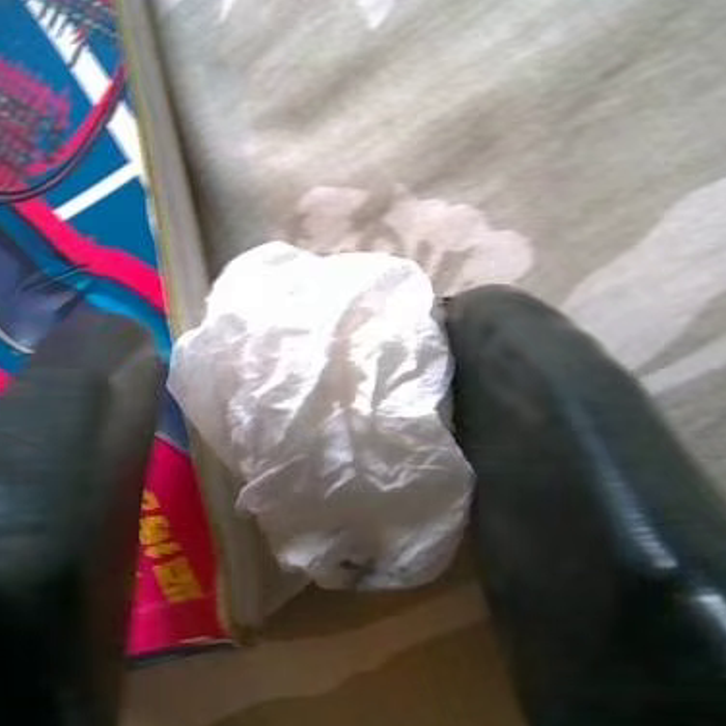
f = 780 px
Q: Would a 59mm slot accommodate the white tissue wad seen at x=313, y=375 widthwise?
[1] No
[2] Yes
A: [2]
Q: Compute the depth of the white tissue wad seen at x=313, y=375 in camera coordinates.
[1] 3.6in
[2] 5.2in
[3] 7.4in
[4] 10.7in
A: [1]
